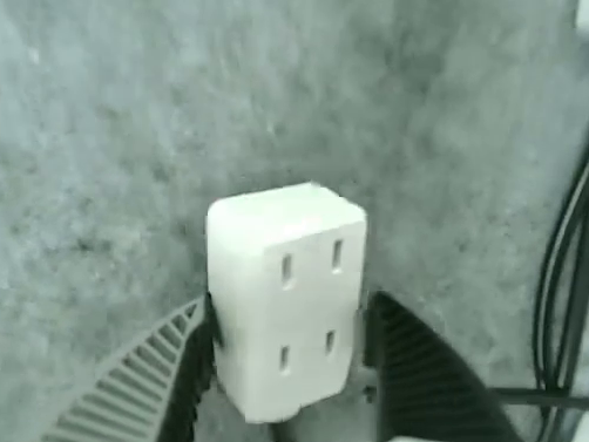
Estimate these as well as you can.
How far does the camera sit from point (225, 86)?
approx. 12.3 cm

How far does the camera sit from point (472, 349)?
approx. 16.1 cm

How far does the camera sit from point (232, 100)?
approx. 12.4 cm

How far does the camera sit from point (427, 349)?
approx. 10.2 cm

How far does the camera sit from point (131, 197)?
approx. 12.1 cm

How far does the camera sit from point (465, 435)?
approx. 8.2 cm

